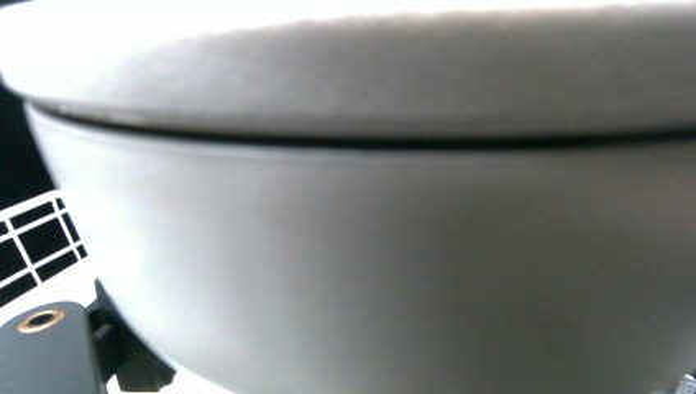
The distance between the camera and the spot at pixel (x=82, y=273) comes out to 10 inches.
